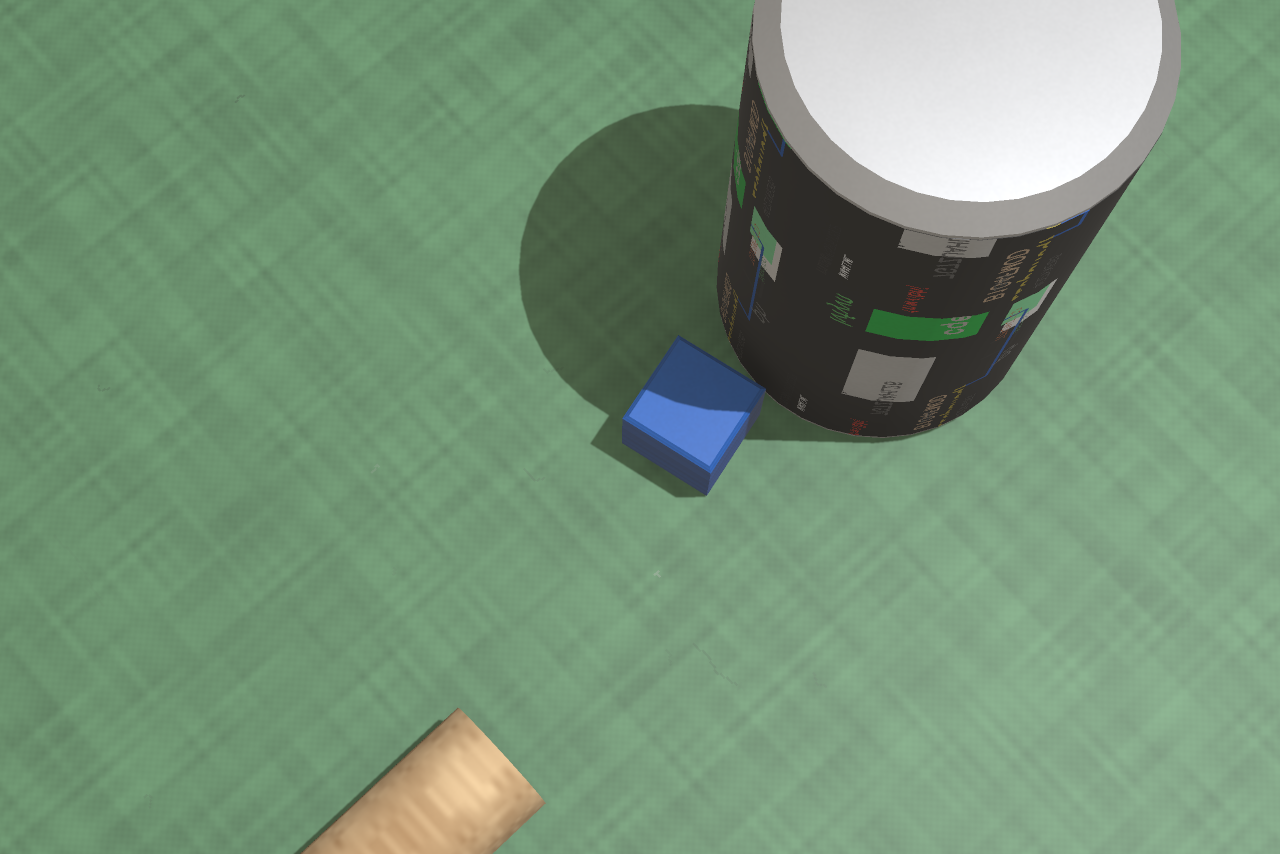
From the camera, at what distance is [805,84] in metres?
0.293

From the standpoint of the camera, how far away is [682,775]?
38.7 centimetres

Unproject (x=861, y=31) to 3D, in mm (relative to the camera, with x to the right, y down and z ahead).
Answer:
(34, -60, 296)

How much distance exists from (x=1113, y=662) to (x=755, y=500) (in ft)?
0.259

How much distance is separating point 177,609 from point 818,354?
0.140 m

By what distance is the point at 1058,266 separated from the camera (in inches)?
12.59

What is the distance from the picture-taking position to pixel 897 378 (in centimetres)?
36.1

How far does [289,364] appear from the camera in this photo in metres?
0.408

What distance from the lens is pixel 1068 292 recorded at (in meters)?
0.414

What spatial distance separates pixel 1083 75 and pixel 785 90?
45 mm

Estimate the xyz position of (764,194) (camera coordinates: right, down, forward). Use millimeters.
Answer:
(21, -38, 323)

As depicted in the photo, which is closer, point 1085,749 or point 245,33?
point 1085,749

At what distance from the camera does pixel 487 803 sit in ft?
1.185

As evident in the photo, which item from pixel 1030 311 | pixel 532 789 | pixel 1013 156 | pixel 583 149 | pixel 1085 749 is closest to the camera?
pixel 1013 156

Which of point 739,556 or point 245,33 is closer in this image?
point 739,556

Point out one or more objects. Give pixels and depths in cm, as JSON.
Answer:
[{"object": "can", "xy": [925, 190], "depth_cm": 28.9}]

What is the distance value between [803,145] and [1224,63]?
174 mm

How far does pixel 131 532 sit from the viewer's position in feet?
1.308
